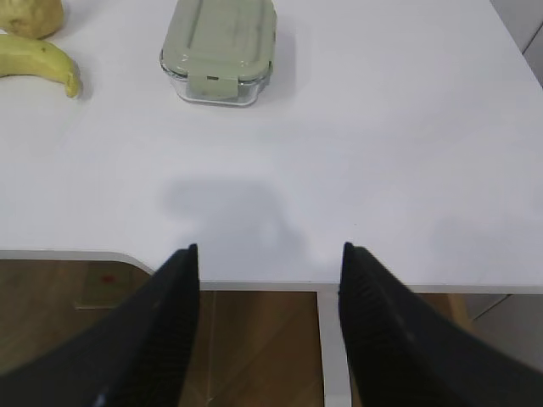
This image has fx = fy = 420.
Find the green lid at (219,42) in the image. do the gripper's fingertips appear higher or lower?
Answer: In the image, the gripper's fingertips appear lower than the green lid at (219,42).
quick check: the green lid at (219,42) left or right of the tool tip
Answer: Left, as far as I can tell.
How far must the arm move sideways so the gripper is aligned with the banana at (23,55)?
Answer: 23 cm to the left to line up with the banana at (23,55).
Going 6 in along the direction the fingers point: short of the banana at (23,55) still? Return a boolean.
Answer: True
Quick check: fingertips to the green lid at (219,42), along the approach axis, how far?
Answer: 32 cm.
